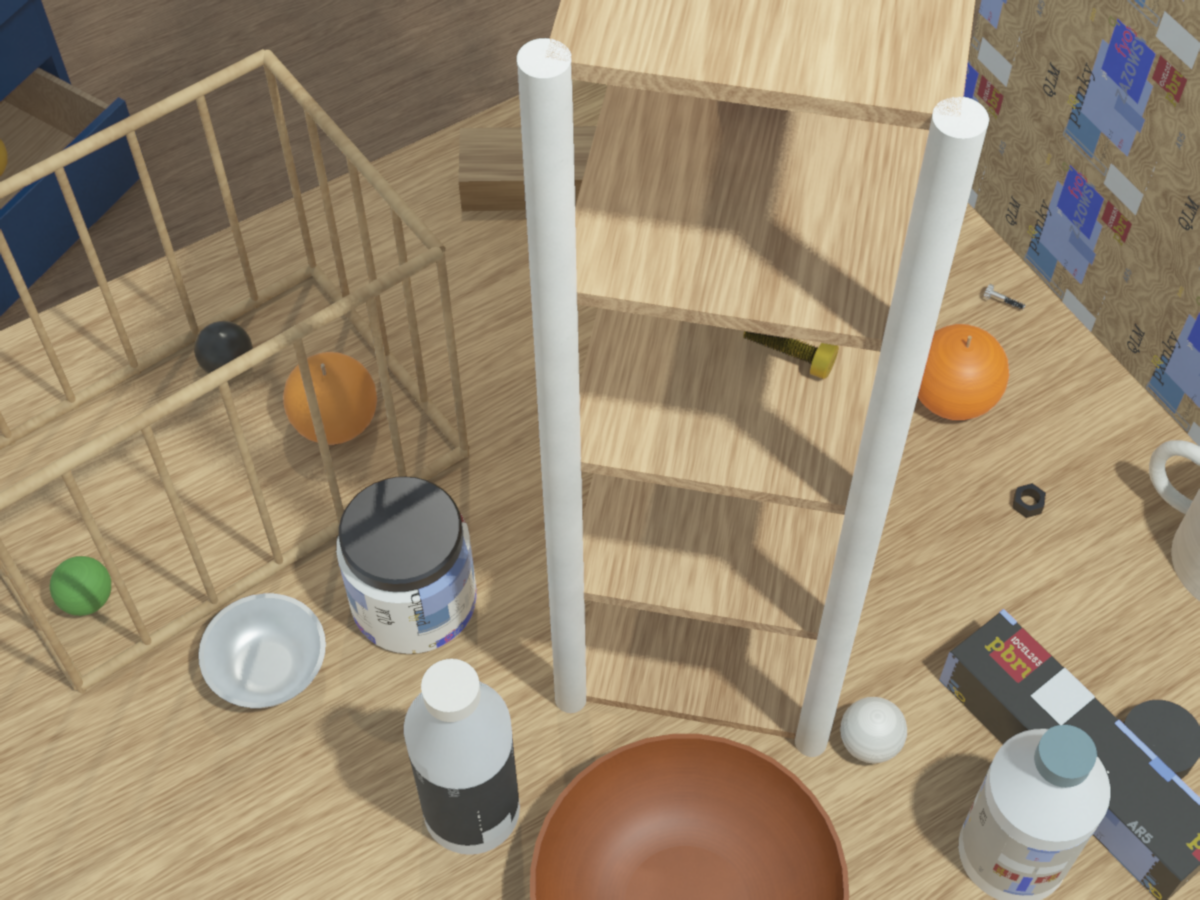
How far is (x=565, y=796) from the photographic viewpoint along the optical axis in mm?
1044

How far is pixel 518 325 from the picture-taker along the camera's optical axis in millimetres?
1281

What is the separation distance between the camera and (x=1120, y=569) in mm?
1174

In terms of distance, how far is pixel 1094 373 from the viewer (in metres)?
1.257

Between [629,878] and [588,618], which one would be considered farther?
[588,618]

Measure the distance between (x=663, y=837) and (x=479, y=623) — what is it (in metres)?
0.184

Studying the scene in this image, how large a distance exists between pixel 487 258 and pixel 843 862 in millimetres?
521

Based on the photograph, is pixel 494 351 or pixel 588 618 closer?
pixel 588 618

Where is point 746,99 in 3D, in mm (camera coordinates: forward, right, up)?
(653, 53, 127)

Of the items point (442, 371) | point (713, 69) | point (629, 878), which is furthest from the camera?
point (442, 371)

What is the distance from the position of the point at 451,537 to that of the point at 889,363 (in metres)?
0.396

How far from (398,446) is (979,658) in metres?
0.386

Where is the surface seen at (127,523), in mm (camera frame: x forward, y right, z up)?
(1195, -313, -49)

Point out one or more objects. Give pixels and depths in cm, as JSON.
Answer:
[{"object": "bowl", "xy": [262, 650], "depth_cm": 114.1}, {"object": "ball", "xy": [220, 345], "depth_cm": 122.6}]

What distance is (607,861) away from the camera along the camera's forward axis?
3.489ft

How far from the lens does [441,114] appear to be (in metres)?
2.568

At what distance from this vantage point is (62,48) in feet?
8.661

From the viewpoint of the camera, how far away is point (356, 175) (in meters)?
1.096
